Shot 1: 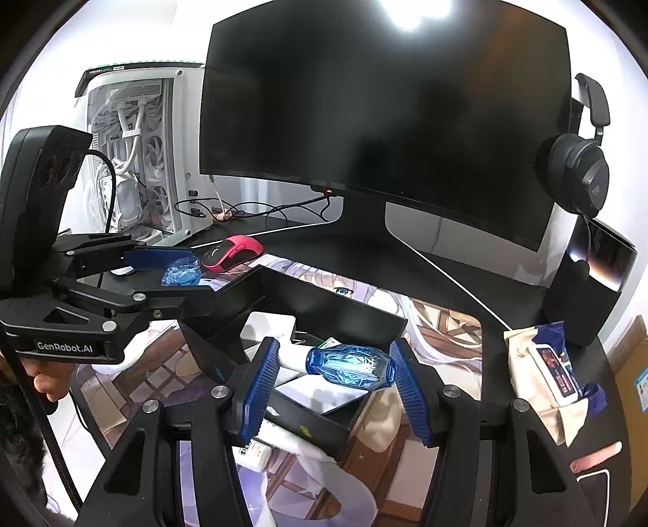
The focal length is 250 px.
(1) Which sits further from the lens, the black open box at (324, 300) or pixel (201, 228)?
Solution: Pixel (201, 228)
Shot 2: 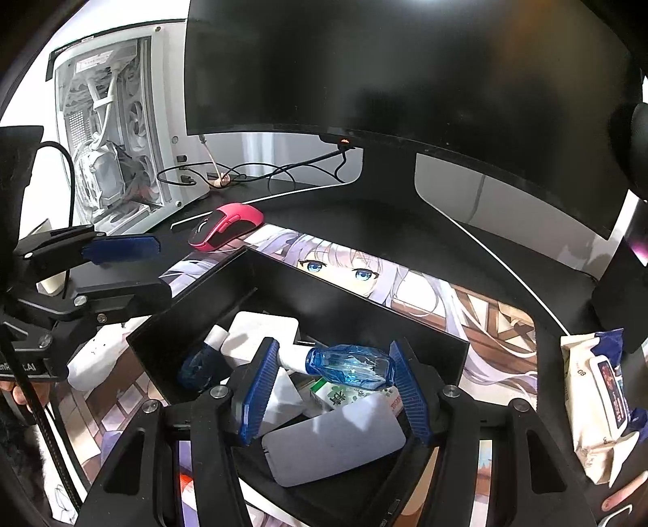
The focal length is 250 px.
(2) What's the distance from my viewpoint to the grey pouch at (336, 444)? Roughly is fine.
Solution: 12 cm
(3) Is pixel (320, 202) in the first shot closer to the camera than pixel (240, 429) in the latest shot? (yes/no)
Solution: No
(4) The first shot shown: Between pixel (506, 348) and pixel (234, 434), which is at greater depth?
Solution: Pixel (506, 348)
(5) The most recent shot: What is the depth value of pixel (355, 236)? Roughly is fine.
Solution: 33 cm
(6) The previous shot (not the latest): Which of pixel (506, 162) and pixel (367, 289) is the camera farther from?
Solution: Pixel (367, 289)
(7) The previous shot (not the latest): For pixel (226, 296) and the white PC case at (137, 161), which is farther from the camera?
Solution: The white PC case at (137, 161)
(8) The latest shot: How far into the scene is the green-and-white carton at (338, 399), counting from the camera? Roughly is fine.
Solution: 15 cm
